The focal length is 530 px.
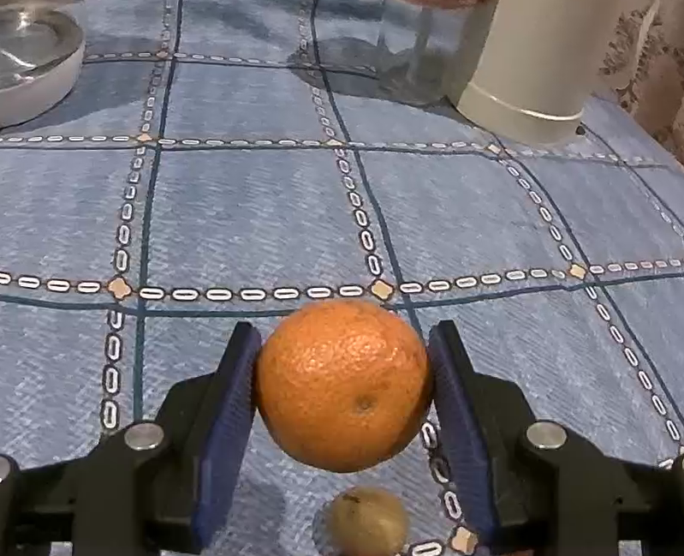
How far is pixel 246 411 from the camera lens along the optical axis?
104 millimetres

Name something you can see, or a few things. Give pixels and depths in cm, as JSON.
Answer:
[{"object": "round dish", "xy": [0, 64], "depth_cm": 30.4}, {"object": "yellowish fruit", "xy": [368, 520], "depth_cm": 16.1}]

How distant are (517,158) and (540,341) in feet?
0.574

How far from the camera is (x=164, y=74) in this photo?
377 millimetres

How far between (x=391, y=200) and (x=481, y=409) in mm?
235

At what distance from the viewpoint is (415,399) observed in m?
0.108

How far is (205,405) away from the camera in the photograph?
0.087m

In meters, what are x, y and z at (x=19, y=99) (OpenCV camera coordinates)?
(-0.225, -0.115, 0.300)

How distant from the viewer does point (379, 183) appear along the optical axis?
32.0 cm

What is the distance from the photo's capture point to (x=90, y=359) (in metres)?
0.204

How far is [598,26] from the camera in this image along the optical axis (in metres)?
0.342

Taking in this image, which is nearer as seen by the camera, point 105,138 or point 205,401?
point 205,401

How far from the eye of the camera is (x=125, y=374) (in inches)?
8.02

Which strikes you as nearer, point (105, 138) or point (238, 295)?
point (238, 295)

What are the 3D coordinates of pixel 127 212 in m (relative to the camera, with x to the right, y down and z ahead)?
(-0.115, -0.033, 0.265)

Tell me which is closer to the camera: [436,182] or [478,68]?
[436,182]

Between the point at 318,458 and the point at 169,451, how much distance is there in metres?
0.039

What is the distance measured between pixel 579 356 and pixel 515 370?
4.0 centimetres
